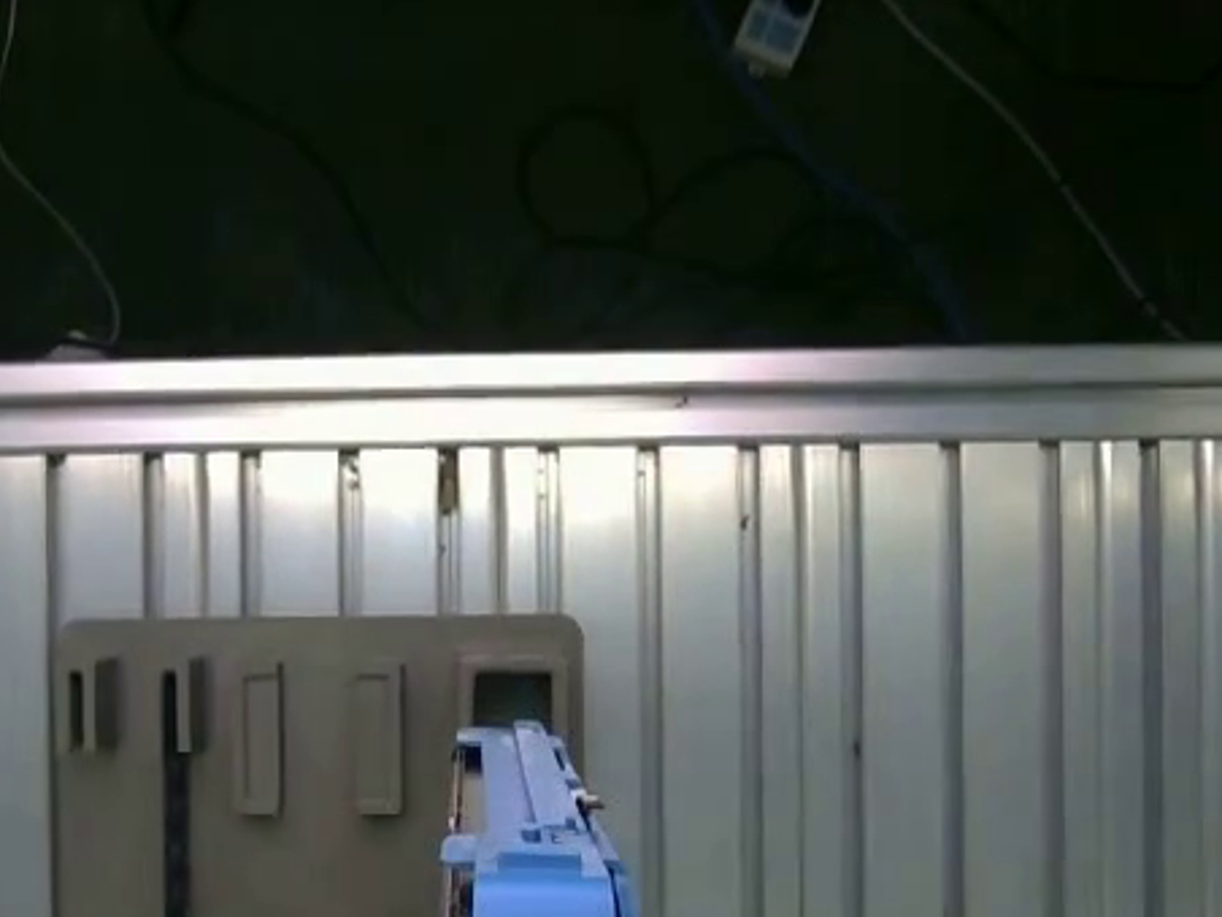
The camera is 17.0 in above the table.
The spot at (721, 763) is 0.0 in above the table.
